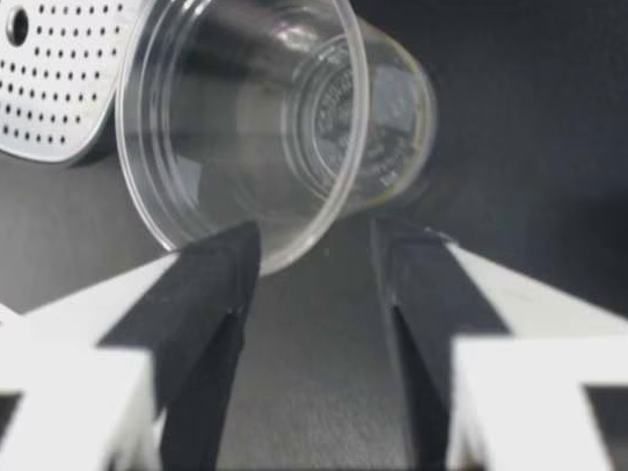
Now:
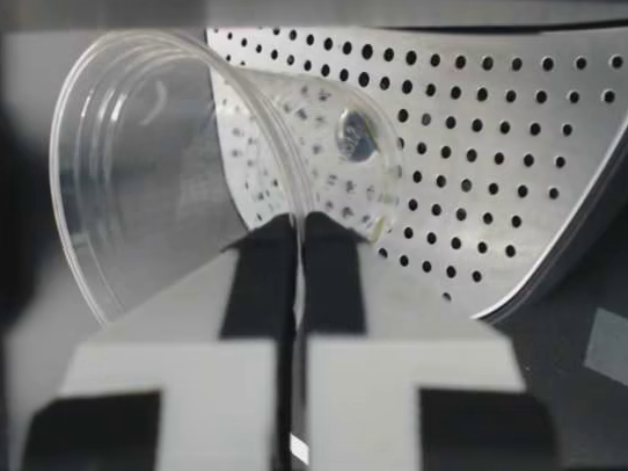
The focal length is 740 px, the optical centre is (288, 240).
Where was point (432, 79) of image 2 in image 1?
out of view
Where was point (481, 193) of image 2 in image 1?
[80, 59]
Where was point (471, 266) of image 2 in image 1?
[74, 112]
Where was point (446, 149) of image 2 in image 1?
[66, 32]
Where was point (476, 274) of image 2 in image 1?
[78, 119]
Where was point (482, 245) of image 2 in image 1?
[82, 98]
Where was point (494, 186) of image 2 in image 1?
[89, 55]
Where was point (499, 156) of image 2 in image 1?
[92, 33]
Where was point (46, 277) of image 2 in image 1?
out of view
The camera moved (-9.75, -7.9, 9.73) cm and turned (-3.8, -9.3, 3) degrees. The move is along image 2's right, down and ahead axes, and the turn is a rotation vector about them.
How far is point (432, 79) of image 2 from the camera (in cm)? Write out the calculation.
Same point in image 1: out of view, so can't triangulate
Estimated depth ≈ 22.3 cm
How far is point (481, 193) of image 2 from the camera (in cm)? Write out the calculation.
Same point in image 1: (80, 59)
Lens distortion: small
Corrected for the turn = (80, 59) rotated by (3.8, 9.3, -3) degrees = (192, 21)
Disparity in x = 192 − 481 = -289 px
Pixels from centre = 192 − 288 = -96 px
Depth = (focal length × move right − pixels from centre × move ahead) / disparity = (740 × (-9.75) − (-96) × 9.73) / (-289) = (-7215 − (-934.08)) / (-289) = -6280.92 / (-289) = 21.7 cm
